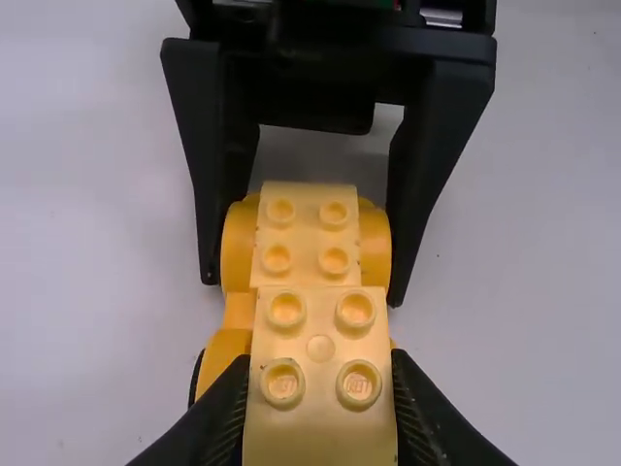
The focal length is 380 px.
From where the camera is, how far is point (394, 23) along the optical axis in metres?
0.11

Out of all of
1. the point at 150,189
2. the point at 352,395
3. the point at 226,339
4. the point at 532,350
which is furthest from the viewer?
the point at 150,189

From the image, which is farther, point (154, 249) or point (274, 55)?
point (154, 249)

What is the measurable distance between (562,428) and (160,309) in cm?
14.6

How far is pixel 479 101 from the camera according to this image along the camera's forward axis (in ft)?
0.36

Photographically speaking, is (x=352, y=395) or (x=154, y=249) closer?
(x=352, y=395)

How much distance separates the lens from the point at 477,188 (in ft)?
0.58

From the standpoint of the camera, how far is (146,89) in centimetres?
20.1

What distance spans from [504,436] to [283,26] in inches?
5.77

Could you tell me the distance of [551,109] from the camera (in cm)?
21.1

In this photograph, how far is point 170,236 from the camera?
156mm

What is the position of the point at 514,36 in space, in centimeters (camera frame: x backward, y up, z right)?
(-24.8, 13.2, 12.9)

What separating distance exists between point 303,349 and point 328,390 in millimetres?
11

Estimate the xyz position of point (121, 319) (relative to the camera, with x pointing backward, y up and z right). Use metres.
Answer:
(-0.137, -0.030, -0.072)

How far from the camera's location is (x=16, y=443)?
0.12 meters

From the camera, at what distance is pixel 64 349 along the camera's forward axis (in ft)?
0.43

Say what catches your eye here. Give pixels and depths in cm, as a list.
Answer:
- yellow four-stud block [319, 340]: 8.6 cm

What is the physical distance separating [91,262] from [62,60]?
13.6 cm
